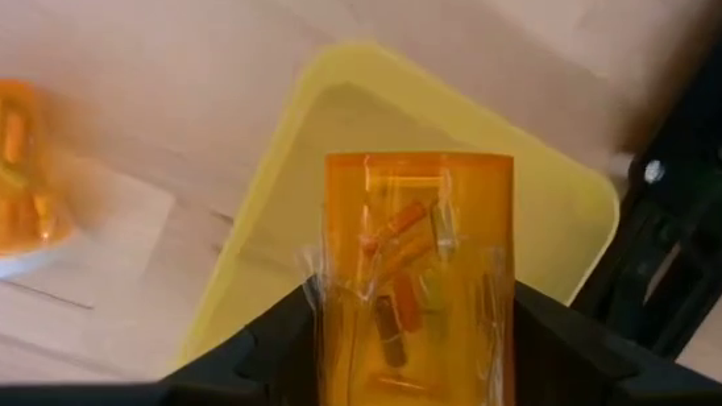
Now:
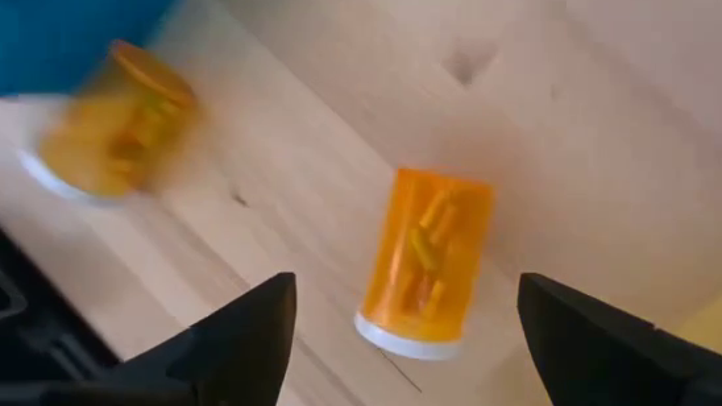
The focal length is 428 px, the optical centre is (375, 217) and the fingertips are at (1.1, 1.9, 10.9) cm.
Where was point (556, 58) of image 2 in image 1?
out of view
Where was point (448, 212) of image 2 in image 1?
[12, 123]
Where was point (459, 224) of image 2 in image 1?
[28, 132]
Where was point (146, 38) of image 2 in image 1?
out of view
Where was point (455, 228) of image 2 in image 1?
[27, 137]
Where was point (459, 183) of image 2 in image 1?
[0, 86]
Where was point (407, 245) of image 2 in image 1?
out of view
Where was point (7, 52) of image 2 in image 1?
out of view
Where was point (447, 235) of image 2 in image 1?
[23, 147]
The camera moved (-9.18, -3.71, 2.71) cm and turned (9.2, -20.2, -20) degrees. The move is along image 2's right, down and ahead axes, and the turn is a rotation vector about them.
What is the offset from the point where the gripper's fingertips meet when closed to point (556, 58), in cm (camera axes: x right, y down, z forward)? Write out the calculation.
Match in image 1: out of view, so can't triangulate
Depth by eye ≈ 17.5 cm
Right of the camera = (x − centre x) × depth / focal length = (556 − 375) × 17.5 / 428 = 7.4 cm
Down from the camera = (y − centre y) × depth / focal length = (58 − 217) × 17.5 / 428 = -6.5 cm
From the fingertips = (right, down, depth) − fingertips = (7.4, -6.5, 17.5) − (1.1, 1.9, 10.9) = (6.3, -8.4, 6.6) cm
Would closing now pinch that exact spot? no
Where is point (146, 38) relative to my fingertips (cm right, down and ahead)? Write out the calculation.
Match in image 1: out of view, so can't triangulate
Depth by eye ≈ 20.7 cm
Right of the camera ≈ -11.2 cm
Down from the camera ≈ -8.8 cm
From the fingertips = (right, down, depth) − fingertips = (-11.2, -8.8, 20.7) − (1.1, 1.9, 10.9) = (-12.3, -10.7, 9.8) cm
Would closing now pinch that exact spot? no
